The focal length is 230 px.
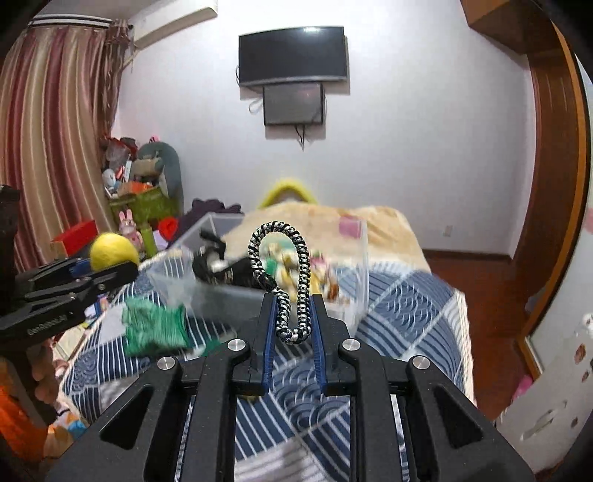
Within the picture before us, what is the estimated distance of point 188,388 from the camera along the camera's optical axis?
0.062 m

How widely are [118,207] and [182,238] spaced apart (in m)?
1.607

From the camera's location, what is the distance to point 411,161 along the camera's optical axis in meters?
1.370

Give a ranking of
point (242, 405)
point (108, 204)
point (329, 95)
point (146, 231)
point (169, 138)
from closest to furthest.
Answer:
1. point (242, 405)
2. point (146, 231)
3. point (329, 95)
4. point (108, 204)
5. point (169, 138)

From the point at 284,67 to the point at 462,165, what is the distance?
1453 millimetres

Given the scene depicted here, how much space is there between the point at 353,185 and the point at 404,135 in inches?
20.88

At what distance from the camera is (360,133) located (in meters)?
1.359

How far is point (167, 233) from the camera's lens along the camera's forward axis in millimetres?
1118

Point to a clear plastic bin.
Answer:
(355, 260)

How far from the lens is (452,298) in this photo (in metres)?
0.271

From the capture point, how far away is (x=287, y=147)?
58.90 inches

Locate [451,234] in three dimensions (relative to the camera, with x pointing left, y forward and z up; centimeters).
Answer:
(-133.6, 155.1, 9.7)

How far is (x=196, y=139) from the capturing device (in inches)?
61.15

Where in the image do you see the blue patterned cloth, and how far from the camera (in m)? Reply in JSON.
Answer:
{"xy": [404, 300], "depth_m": 0.253}

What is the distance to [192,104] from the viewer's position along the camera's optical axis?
141.6 centimetres

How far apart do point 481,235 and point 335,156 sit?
1.456 metres

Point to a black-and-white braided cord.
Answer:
[296,274]

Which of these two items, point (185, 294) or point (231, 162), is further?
point (231, 162)

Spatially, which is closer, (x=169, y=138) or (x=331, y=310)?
(x=331, y=310)

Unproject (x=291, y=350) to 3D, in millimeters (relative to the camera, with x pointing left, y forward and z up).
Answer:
(-1, 234, -114)
